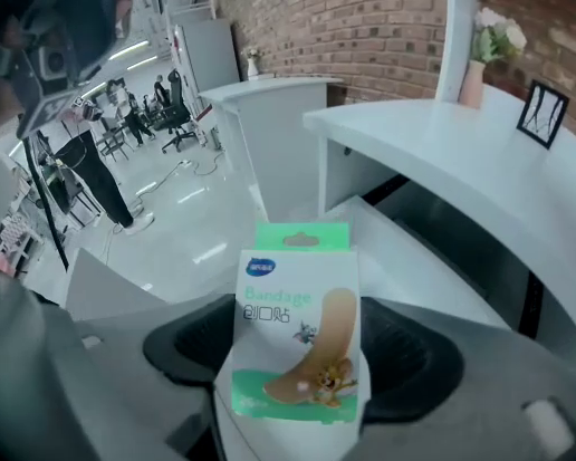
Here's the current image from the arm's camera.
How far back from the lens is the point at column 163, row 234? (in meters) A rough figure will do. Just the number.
1.12
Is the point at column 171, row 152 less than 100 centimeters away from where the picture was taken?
No
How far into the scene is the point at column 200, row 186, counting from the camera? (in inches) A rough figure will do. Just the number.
57
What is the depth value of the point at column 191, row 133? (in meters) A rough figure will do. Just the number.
2.32
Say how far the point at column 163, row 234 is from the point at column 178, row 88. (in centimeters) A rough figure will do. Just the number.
229
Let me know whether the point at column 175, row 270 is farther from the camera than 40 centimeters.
Yes
